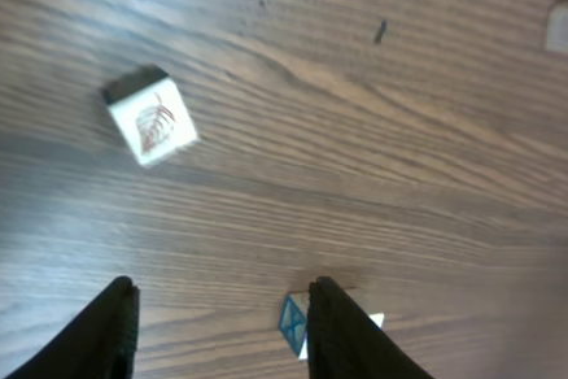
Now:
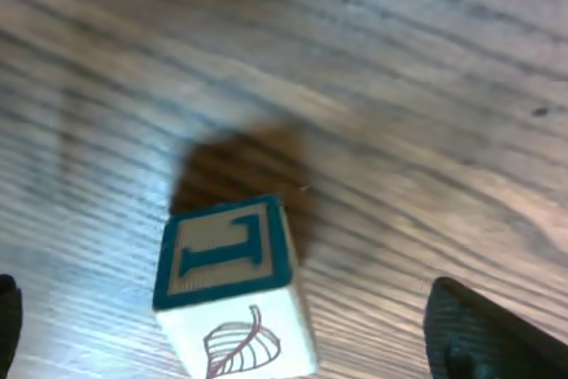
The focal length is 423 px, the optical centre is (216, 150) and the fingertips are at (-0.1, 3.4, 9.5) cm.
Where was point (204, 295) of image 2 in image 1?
[129, 89]
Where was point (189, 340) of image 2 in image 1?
[128, 123]
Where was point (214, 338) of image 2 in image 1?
[140, 119]
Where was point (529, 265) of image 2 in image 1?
[290, 91]
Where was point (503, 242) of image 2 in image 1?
[272, 79]
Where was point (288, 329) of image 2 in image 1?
[176, 106]
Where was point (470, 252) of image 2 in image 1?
[259, 88]
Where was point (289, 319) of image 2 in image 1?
[176, 99]
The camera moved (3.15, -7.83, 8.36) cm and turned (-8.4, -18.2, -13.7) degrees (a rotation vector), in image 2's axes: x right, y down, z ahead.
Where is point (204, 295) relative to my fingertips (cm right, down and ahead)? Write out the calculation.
In image 1: (129, 89)
Lens distortion: small
Corrected for the turn = (129, 89) rotated by (8.4, 18.2, 13.7) degrees = (288, 21)
Parallax in y = 21 - 295 = -274 px
Pixels from centre = 21 - 150 = -129 px
Depth = (focal length * move down - pixels from centre * move ahead) / parallax = (423 * (-7.83) - (-129) * 8.36) / (-274) = (-3312.09 - (-1078.44)) / (-274) = -2233.65 / (-274) = 8.2 cm
Right of the camera = (x - centre x) * depth / focal length = (204 - 216) * 8.2 / 423 = -0.2 cm
Down from the camera = (y - centre y) * depth / focal length = (295 - 150) * 8.2 / 423 = 2.8 cm
Offset = (right, down, depth) - fingertips = (-0.2, 2.8, 8.2) - (-0.1, 3.4, 9.5) = (-0.1, -0.6, -1.3) cm
Between the fingers? maybe
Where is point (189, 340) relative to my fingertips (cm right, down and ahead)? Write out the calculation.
In image 1: (128, 123)
Lens distortion: small
Corrected for the turn = (128, 123) rotated by (8.4, 18.2, 13.7) degrees = (279, 56)
Parallax in y = 56 - 340 = -284 px
Pixels from centre = 56 - 150 = -94 px
Depth = (focal length * move down - pixels from centre * move ahead) / parallax = (423 * (-7.83) - (-94) * 8.36) / (-284) = (-3312.09 - (-785.84)) / (-284) = -2526.25 / (-284) = 8.9 cm
Right of the camera = (x - centre x) * depth / focal length = (189 - 216) * 8.9 / 423 = -0.6 cm
Down from the camera = (y - centre y) * depth / focal length = (340 - 150) * 8.9 / 423 = 4.0 cm
Offset = (right, down, depth) - fingertips = (-0.6, 4.0, 8.9) - (-0.1, 3.4, 9.5) = (-0.5, 0.6, -0.6) cm
Between the fingers? yes
